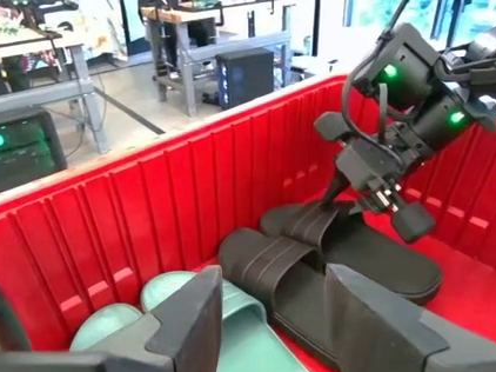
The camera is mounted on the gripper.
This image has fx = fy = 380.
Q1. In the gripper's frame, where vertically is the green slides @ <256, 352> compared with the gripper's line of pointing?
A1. 22.0 cm down

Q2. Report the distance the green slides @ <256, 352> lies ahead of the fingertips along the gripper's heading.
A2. 23.5 cm

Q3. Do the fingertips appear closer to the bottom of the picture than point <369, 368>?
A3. no

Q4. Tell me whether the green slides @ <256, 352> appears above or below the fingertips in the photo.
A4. below

